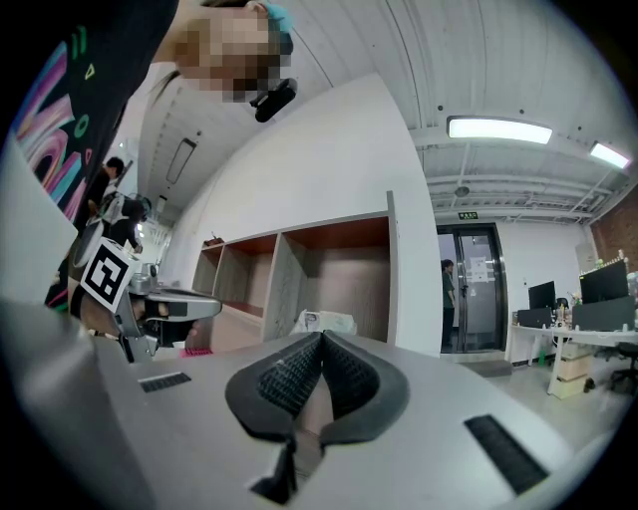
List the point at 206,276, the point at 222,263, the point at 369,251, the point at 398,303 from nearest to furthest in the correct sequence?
the point at 398,303, the point at 369,251, the point at 222,263, the point at 206,276

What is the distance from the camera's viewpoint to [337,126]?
0.718 meters

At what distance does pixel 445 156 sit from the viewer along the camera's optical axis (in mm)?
1649

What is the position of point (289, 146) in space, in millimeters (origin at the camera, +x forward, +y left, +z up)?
(898, 212, 739)

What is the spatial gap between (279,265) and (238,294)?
1.112 feet

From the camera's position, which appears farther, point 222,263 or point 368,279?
point 222,263

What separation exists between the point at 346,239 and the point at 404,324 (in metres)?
0.234

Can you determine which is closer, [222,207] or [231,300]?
[231,300]

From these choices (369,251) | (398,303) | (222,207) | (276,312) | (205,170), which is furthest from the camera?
(205,170)

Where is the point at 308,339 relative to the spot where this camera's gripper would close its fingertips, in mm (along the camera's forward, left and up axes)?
(-12, 1, -5)

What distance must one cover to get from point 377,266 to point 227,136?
9.175 ft

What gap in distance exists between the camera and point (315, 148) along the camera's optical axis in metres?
0.717

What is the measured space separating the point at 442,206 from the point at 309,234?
11.749ft

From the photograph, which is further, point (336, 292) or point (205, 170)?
point (205, 170)

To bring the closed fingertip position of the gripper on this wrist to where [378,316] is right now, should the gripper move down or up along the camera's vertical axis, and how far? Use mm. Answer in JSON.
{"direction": "down", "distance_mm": 90}

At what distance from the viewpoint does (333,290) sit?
39.4 cm

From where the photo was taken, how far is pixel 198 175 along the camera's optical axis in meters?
2.332

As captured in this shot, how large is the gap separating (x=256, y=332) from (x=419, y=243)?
1.887ft

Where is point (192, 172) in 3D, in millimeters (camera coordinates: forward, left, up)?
(2233, 2524, 1610)

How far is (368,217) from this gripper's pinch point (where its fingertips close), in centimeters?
21.6

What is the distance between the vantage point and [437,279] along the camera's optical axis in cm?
28.1

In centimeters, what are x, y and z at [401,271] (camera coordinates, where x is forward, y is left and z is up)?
(32.6, -18.9, -4.1)

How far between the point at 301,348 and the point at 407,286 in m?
0.308

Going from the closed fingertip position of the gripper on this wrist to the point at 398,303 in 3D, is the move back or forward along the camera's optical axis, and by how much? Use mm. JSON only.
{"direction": "forward", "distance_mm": 86}

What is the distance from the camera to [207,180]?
233.0 centimetres

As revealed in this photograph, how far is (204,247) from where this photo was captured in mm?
664

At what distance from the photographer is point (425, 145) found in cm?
152.3
